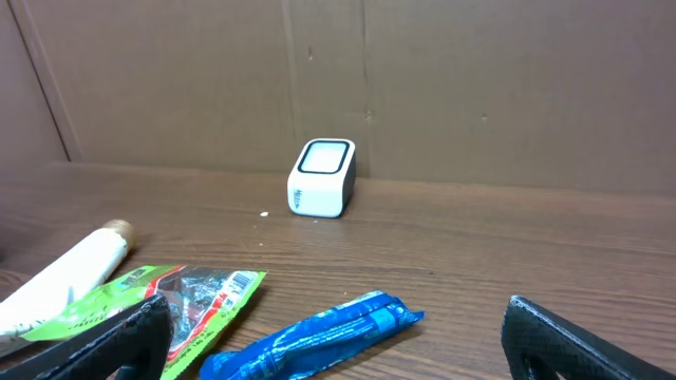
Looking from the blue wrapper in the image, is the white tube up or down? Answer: Up
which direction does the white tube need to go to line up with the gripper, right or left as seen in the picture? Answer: Right
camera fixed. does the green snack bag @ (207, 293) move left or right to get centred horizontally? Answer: Right
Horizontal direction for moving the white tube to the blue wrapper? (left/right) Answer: Right
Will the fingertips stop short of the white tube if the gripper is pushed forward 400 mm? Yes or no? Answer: No
